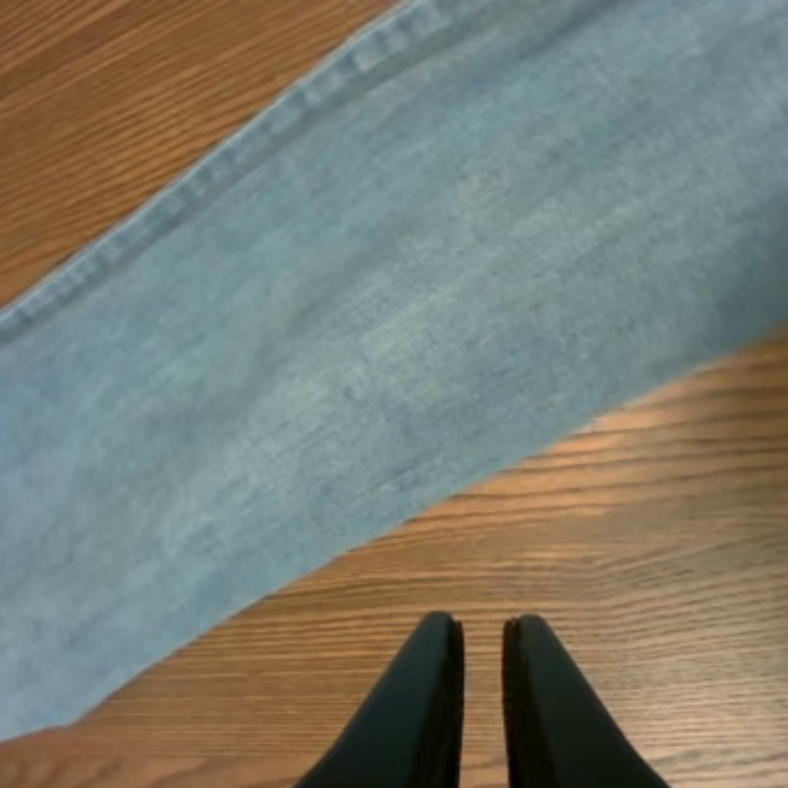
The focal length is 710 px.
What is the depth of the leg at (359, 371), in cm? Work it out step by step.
Real span ≈ 18.5 cm
Edge pixels: (229, 139), (432, 502)
Apparent span = √((432 - 229)² + (502 - 139)²) = 416 px
Distance = focal length × real span / apparent span = 710 × 18.5 / 416 = 31.6 cm
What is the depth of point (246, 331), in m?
0.33
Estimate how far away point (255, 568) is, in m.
0.36
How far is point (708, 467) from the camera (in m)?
0.27
